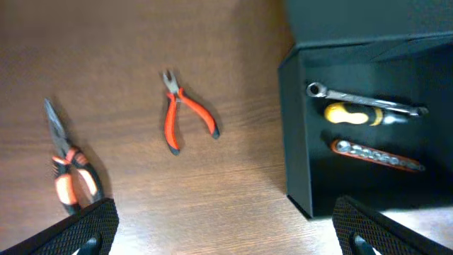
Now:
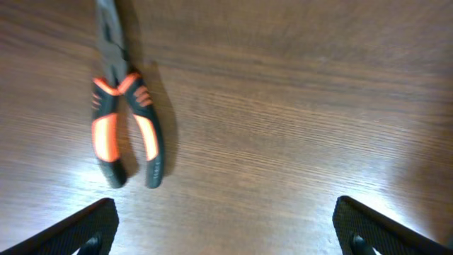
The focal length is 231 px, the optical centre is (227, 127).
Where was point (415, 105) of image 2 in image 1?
[227, 119]
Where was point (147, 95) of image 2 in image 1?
[85, 159]
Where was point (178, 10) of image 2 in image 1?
[91, 111]
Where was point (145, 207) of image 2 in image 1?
hidden
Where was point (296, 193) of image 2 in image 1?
[188, 189]
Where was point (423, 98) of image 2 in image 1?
[229, 114]
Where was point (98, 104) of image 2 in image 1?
[57, 171]
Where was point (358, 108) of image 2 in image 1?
[199, 130]
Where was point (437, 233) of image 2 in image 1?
[278, 186]
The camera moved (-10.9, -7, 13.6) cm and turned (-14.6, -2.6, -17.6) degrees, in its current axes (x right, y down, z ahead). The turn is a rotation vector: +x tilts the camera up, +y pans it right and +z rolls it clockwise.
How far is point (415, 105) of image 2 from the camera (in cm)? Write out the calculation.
Same point in image 1: (227, 119)
Lens distortion: small
Corrected for the turn = (227, 119) rotated by (14.6, 2.6, 17.6) degrees = (249, 61)
Parallax in x = 249 - 415 = -166 px
Pixels from centre = 249 - 227 = 22 px
Depth = (focal length · move right - pixels from centre · move ahead) / parallax = (231 · (-10.9) - 22 · 13.6) / (-166) = (-2517.9 - 299.2) / (-166) = -2817.1 / (-166) = 17.0 cm
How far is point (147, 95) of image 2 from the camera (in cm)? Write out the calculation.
Same point in image 1: (85, 159)
Lens distortion: small
Corrected for the turn = (85, 159) rotated by (14.6, 2.6, 17.6) degrees = (102, 58)
Parallax in x = 102 - 147 = -45 px
Pixels from centre = 102 - 227 = -125 px
Depth = (focal length · move right - pixels from centre · move ahead) / parallax = (231 · (-10.9) - (-125) · 13.6) / (-45) = (-2517.9 - (-1700)) / (-45) = -817.9 / (-45) = 18.2 cm
